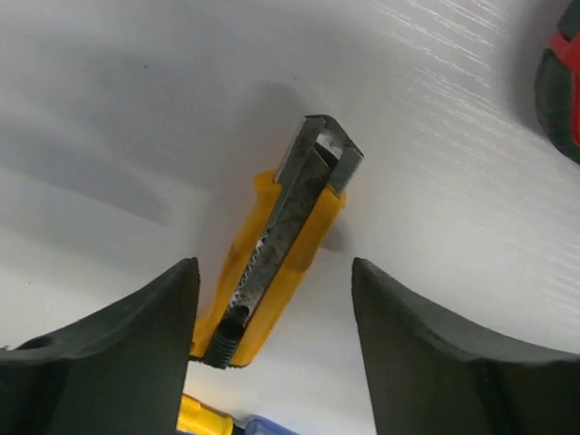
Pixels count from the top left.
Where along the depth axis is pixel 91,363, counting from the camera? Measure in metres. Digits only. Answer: 0.065
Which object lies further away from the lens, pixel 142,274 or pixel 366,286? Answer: pixel 142,274
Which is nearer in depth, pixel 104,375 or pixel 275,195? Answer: pixel 104,375
